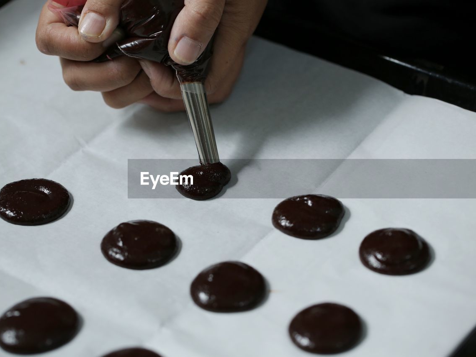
Query: Depth reading at the freshly piped chocolate dollop at [36, 326] in millimetres? A rough figure will do.
Result: 355
Query: whats closer to the camera the spot at pixel [141, 294] or the spot at pixel [228, 28]
Result: spot at pixel [141, 294]
Query: Find the distance between the stainless steel nozzle and the camera. Answer in millimetres. A rough figure will do.
Result: 421
Query: please estimate depth for the spot at pixel [167, 135]
Answer in millimetres. A rough figure will do.
Result: 457
Query: Camera distance of the spot at pixel [225, 183] in millimetres? A rough figure will do.
Result: 417
